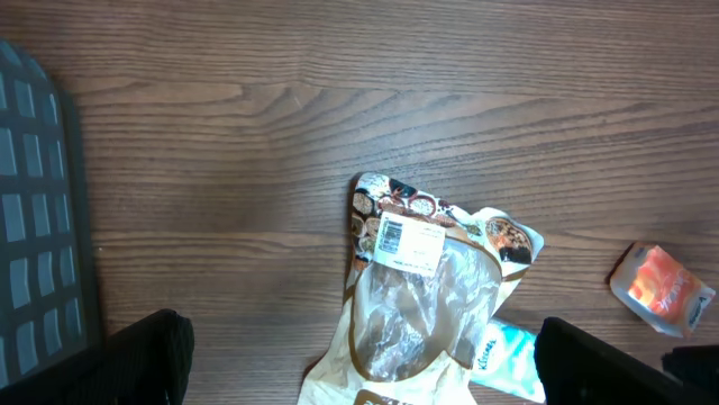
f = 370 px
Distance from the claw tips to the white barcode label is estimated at 17.9 centimetres.
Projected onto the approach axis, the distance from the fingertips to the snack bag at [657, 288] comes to 17.7 centimetres.
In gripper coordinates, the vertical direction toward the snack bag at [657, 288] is down.
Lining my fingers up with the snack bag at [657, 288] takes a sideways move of 25.6 centimetres to the right.
